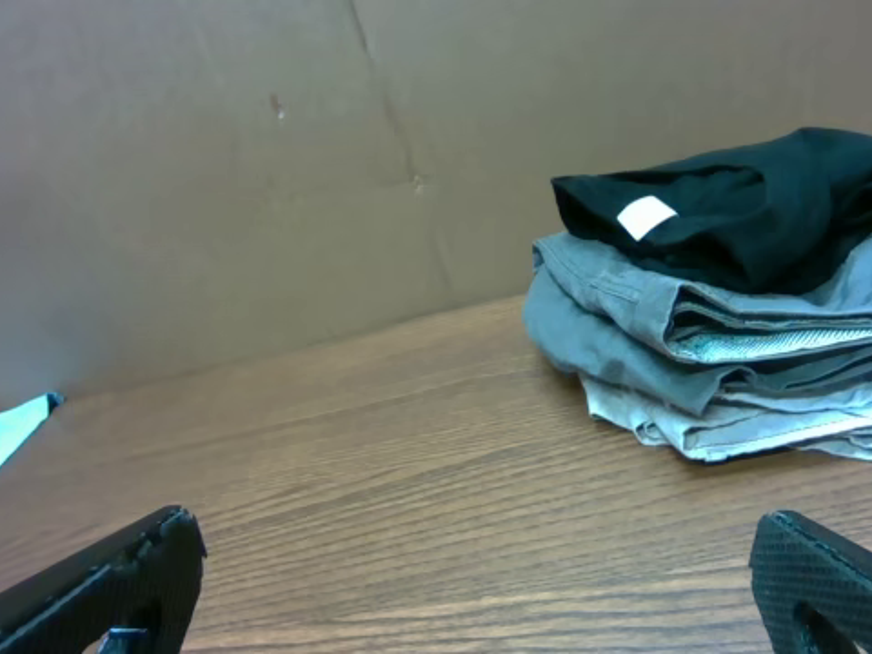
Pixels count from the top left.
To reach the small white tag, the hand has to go right.
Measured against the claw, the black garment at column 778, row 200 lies right.
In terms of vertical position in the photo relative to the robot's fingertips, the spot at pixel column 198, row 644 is further down.
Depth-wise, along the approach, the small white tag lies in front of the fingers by 342 millimetres.
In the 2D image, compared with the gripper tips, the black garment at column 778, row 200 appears higher.
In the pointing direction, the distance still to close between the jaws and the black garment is 282 millimetres.
